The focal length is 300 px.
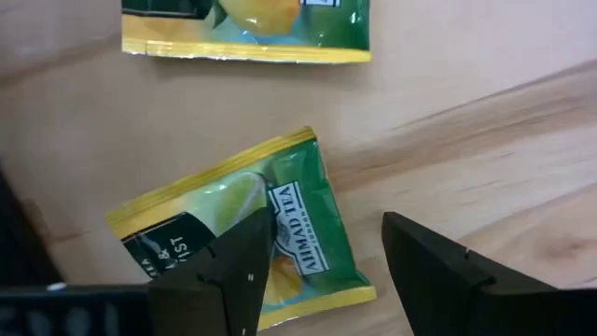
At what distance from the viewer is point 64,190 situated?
9.8 cm

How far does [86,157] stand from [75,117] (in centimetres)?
1.3

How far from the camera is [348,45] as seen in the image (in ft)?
0.27

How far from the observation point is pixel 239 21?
0.268 feet

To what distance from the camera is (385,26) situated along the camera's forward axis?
8.0 centimetres

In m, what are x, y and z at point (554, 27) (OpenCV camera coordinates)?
(0.066, -0.037, 0.078)

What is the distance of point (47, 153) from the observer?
96 mm

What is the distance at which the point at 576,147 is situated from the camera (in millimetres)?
83

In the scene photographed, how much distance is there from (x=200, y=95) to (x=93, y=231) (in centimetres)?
5.9

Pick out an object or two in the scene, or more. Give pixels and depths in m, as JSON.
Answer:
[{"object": "green-and-yellow tea sachet", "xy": [233, 203], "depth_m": 0.091}]

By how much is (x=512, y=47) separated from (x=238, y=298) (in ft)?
0.31

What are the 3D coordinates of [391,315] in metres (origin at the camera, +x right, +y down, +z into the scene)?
(0.029, 0.047, 0.098)

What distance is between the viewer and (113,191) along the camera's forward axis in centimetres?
9.6

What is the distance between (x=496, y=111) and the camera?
0.08 metres

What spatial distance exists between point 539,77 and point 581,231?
0.05m
